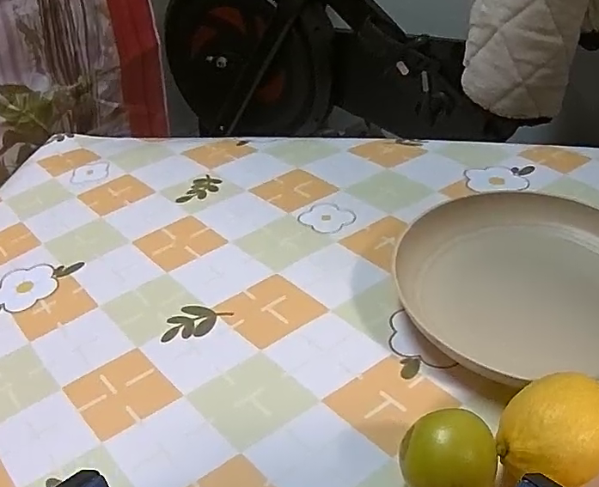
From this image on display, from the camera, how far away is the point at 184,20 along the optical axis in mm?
1469

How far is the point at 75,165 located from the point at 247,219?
22.6cm

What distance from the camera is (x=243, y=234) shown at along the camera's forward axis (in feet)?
1.64

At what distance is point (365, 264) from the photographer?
0.46 meters

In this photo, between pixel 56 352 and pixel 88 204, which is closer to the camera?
pixel 56 352

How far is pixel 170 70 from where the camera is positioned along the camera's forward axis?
159.3cm

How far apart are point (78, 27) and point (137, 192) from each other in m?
0.64

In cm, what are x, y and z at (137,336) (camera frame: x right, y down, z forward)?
(-10.7, 5.9, 40.9)

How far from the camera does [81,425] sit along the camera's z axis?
0.35 m

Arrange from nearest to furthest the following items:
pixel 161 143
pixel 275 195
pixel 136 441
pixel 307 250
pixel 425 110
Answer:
pixel 136 441
pixel 307 250
pixel 275 195
pixel 161 143
pixel 425 110

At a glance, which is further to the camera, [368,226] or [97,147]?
[97,147]

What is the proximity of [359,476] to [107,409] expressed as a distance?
6.04 inches

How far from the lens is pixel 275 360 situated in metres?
0.38

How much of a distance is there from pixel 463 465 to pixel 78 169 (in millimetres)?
487

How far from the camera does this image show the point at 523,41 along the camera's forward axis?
0.87 m

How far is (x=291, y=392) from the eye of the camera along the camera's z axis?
361mm

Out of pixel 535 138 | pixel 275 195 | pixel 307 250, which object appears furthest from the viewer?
pixel 535 138

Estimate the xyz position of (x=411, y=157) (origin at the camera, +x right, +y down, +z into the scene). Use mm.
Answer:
(103, -81, 590)

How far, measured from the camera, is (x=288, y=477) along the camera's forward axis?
313 millimetres

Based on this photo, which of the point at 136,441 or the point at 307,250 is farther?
the point at 307,250

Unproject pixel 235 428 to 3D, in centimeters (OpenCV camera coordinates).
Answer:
(-3.5, 10.1, 34.3)

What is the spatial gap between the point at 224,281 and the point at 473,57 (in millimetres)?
670

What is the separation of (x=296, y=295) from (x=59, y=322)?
16.6 cm
